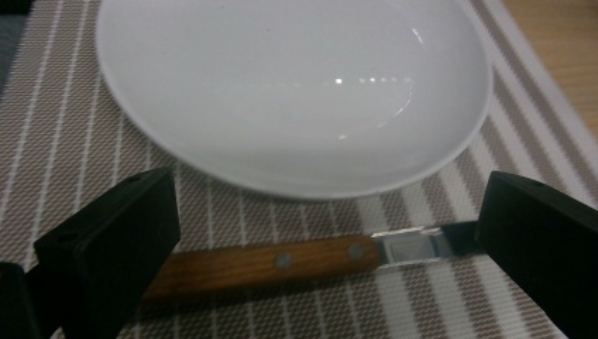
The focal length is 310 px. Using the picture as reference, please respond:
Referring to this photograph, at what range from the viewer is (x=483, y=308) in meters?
0.122

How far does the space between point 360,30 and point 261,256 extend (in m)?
0.146

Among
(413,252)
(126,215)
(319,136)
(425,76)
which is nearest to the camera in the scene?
(126,215)

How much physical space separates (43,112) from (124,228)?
11.2cm

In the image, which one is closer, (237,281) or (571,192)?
(237,281)

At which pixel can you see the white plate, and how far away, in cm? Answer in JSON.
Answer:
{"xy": [282, 91], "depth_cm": 15.5}

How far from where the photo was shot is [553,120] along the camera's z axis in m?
0.176

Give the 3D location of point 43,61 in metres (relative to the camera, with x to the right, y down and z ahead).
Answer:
(-0.124, -0.053, 0.147)

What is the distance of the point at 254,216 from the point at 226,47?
0.311ft

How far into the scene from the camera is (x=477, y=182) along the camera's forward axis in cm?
14.9

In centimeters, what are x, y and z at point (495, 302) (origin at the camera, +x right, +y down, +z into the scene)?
(8.0, 5.4, 12.4)

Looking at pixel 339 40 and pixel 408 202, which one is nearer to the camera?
pixel 408 202

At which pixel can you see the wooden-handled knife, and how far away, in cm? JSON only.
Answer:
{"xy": [282, 260], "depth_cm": 10.9}

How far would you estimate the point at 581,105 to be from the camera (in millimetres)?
186

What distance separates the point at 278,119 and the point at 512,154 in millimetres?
124

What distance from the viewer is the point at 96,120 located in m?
0.136

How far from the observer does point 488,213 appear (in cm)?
8.1

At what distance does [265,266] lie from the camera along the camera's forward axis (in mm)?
107

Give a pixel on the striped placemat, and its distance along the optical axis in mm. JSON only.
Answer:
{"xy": [69, 141], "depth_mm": 130}

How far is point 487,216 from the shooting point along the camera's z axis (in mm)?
81
